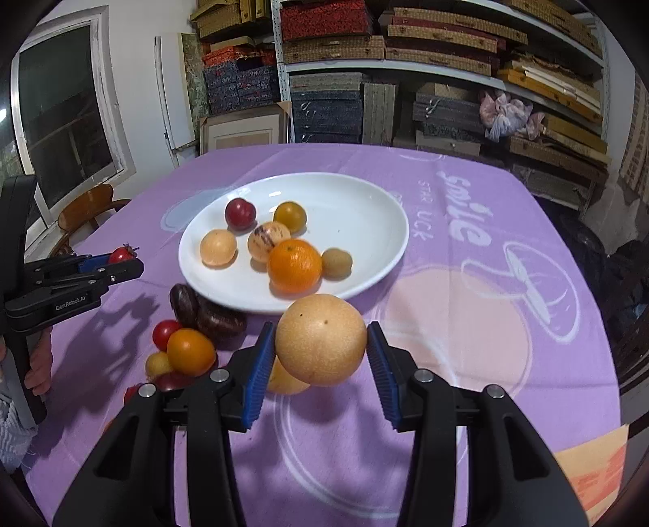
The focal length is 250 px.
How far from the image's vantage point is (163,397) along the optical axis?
6.1cm

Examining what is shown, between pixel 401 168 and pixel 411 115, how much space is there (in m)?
0.955

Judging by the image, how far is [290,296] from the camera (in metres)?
0.221

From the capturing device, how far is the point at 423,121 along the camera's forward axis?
3.309 feet

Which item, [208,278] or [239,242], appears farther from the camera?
[239,242]

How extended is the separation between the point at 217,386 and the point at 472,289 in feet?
0.800

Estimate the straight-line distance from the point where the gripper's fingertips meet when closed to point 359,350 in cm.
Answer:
2.9

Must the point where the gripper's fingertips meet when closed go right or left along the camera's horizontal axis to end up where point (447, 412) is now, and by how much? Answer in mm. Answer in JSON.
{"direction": "right", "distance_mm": 34}

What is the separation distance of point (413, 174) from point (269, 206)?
0.945 feet

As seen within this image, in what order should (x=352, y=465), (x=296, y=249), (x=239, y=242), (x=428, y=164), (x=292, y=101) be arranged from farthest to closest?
1. (x=292, y=101)
2. (x=428, y=164)
3. (x=239, y=242)
4. (x=296, y=249)
5. (x=352, y=465)

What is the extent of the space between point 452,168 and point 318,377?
0.543 m

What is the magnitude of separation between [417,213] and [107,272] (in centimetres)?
36.9

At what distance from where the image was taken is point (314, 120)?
1207mm

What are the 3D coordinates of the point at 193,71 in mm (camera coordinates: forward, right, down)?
(1092, -831, -1283)

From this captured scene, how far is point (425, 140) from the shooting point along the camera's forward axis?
1057 millimetres

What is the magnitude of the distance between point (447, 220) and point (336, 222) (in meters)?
0.158

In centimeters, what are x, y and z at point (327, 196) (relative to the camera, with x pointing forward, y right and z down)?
(34.6, 1.0, -10.0)

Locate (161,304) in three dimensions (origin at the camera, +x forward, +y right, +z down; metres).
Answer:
(0.233, -0.175, 0.041)

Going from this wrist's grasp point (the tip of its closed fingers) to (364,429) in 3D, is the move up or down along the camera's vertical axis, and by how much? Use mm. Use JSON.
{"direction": "down", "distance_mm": 73}

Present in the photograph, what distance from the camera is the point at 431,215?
0.324 m

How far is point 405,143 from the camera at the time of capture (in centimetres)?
113.1

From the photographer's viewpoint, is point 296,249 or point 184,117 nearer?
point 296,249

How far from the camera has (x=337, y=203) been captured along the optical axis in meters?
0.336

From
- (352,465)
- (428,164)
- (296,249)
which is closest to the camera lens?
(352,465)

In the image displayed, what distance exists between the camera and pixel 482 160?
3.270 ft

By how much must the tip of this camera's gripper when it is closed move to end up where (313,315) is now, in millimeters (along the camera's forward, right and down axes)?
(-21, -4, -15)
